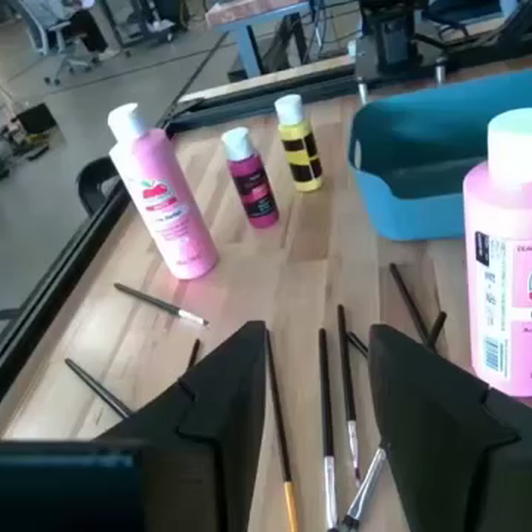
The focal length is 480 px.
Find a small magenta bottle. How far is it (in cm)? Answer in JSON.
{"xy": [246, 164], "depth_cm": 45.2}
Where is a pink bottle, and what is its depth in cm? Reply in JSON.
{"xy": [525, 186], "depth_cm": 20.5}
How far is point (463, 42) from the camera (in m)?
0.678
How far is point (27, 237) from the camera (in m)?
2.703
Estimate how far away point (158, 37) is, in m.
5.453
